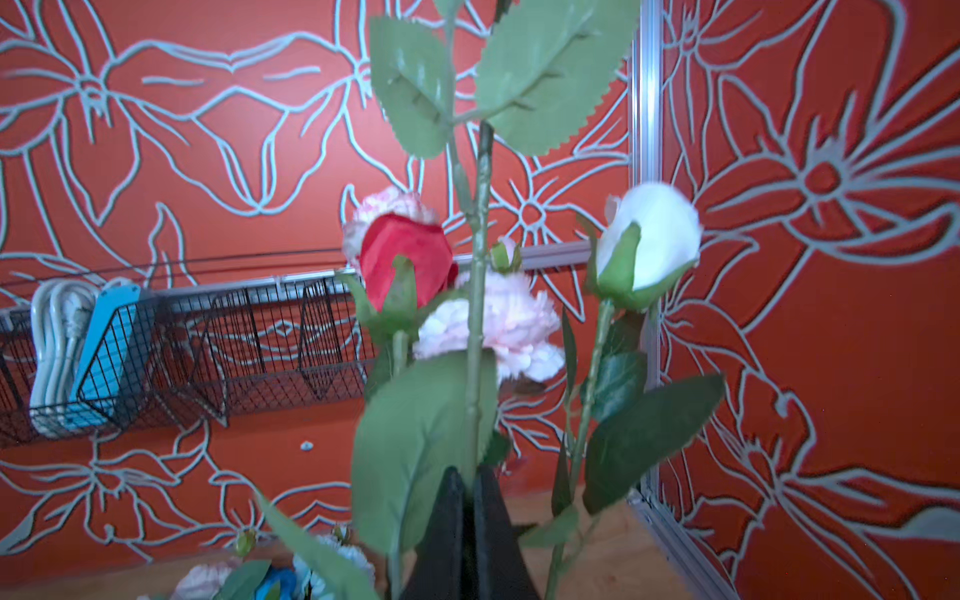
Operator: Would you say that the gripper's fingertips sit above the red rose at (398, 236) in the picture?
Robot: No.
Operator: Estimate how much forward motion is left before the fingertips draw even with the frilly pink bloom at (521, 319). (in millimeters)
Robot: Approximately 71 millimeters.
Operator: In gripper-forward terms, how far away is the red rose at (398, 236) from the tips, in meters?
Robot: Approximately 0.104 meters.
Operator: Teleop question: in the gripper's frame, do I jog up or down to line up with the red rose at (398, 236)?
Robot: Up.
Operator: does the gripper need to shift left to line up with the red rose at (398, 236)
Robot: Yes.
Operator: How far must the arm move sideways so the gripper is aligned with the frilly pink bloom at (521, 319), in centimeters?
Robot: 2.6 centimeters to the right.
